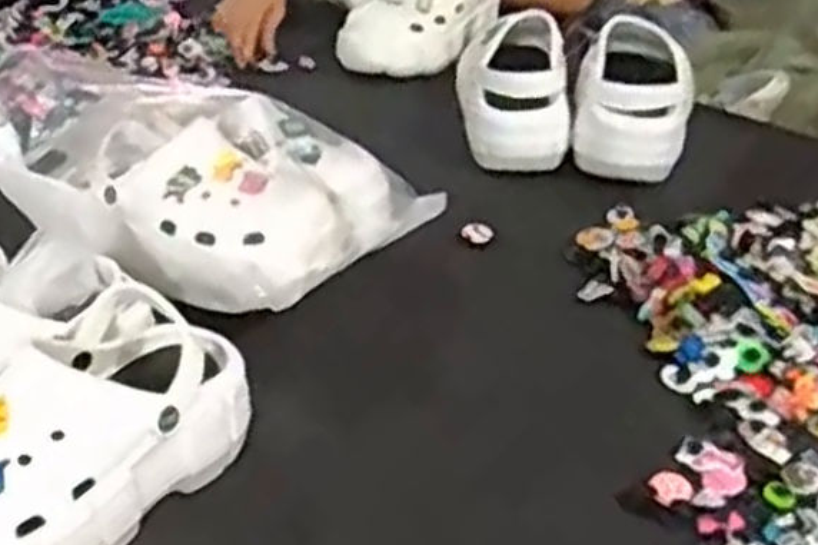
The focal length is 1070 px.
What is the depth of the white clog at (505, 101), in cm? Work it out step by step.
Edges: (513, 13), (512, 172)
Real size ~ 16.0 cm
Size in pixels = sqrt((513 - 512)**2 + (172 - 13)**2) = 159 px
Depth = focal length * real size / size in pixels = 1070 * 16.0 / 159 = 107.7 cm
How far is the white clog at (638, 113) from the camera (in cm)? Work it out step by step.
Edges: (629, 14), (629, 182)
Real size ~ 16.5 cm
Size in pixels = 182 - 14 = 168 px
Depth = focal length * real size / size in pixels = 1070 * 16.5 / 168 = 105.1 cm
